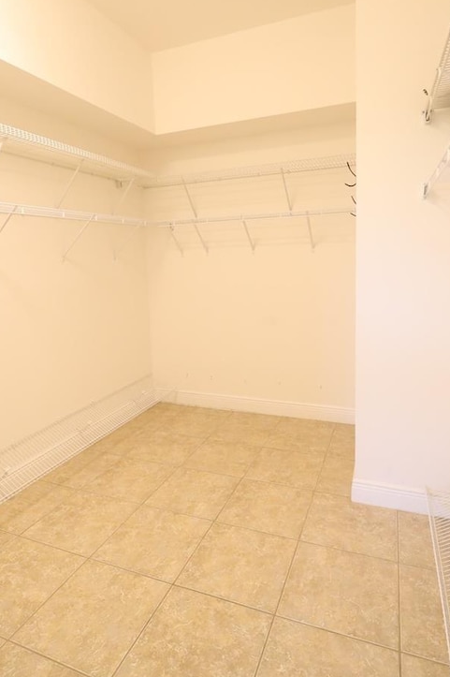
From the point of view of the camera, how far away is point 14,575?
1737 millimetres

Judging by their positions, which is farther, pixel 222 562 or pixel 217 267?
pixel 217 267

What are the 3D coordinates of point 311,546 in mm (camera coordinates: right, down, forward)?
(386, 909, 1804)

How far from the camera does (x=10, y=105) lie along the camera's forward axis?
82.0 inches

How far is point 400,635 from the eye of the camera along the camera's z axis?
140 cm

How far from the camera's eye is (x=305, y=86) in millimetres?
2209

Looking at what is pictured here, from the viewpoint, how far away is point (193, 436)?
2868 millimetres

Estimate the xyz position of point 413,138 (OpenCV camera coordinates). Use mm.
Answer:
(860, -919, 1617)

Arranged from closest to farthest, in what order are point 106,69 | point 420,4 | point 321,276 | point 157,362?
point 420,4 → point 106,69 → point 321,276 → point 157,362

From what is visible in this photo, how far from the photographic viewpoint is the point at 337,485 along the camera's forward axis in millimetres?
2219

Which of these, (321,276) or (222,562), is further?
(321,276)

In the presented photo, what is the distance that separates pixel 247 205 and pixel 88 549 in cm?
239

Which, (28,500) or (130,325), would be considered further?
(130,325)

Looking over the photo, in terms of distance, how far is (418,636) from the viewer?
1.40 m

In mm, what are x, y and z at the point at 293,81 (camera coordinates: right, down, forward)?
(436, -1641, 2232)

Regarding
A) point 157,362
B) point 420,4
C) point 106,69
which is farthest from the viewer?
point 157,362

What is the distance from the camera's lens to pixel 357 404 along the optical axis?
1.98 metres

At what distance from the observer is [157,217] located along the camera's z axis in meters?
3.23

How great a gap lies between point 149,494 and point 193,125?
94.3 inches

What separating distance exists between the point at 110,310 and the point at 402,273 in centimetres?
215

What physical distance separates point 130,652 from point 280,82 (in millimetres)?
2902

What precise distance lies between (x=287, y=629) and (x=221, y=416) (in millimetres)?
1820

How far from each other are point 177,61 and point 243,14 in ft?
1.93
